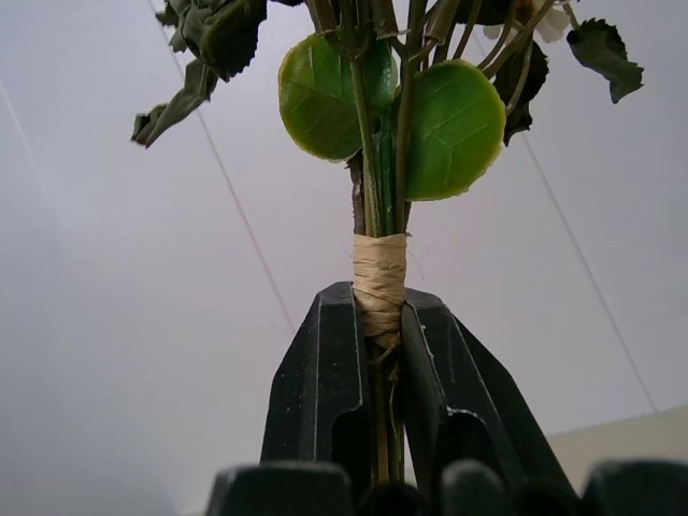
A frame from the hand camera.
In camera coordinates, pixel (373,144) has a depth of 88 mm.
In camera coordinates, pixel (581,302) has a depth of 481 mm.
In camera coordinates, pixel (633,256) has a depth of 457 mm.
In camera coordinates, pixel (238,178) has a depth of 633 mm.
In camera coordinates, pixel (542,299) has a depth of 496 mm.
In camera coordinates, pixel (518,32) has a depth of 98 mm.
